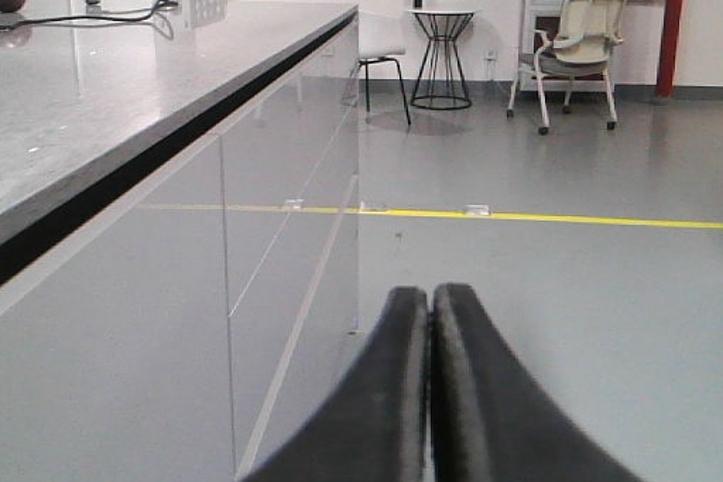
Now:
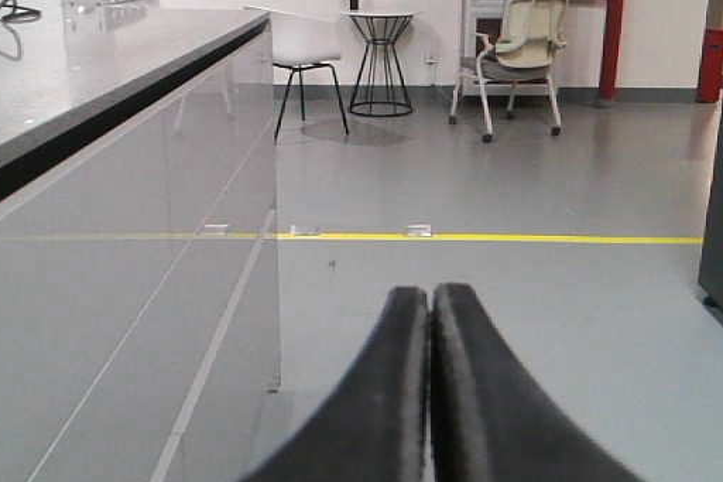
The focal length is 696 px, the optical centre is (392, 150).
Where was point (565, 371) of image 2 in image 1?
[610, 329]
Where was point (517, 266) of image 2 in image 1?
[569, 243]
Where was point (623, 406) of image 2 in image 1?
[662, 359]
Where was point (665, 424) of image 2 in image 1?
[700, 375]
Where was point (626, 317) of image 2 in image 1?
[670, 288]
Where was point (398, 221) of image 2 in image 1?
[459, 201]
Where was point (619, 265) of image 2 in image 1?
[666, 245]
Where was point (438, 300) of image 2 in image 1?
on the gripper
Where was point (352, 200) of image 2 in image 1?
[415, 182]
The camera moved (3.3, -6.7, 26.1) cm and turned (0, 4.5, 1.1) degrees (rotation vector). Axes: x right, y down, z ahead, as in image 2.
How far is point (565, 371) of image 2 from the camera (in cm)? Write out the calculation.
Same point in image 1: (610, 329)
Lens distortion: small
Without the rotation = (610, 329) rotated by (0, -4.5, -1.1) degrees = (555, 322)
Disparity in y = 322 - 371 = -49 px
Pixels from centre = 322 - 150 = 172 px
Depth = (focal length * move down - pixels from centre * move ahead) / disparity = (696 * (-6.7) - 172 * 26.1) / (-49) = (-4663.2 - 4489.2) / (-49) = -9152.4 / (-49) = 186.8 cm
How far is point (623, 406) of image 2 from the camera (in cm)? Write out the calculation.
Same point in image 1: (662, 359)
Lens distortion: small
Without the rotation = (662, 359) rotated by (0, -4.5, -1.1) degrees = (605, 349)
Disparity in y = 349 - 406 = -57 px
Pixels from centre = 349 - 150 = 199 px
Depth = (focal length * move down - pixels from centre * move ahead) / disparity = (696 * (-6.7) - 199 * 26.1) / (-57) = (-4663.2 - 5193.9) / (-57) = -9857.1 / (-57) = 172.9 cm
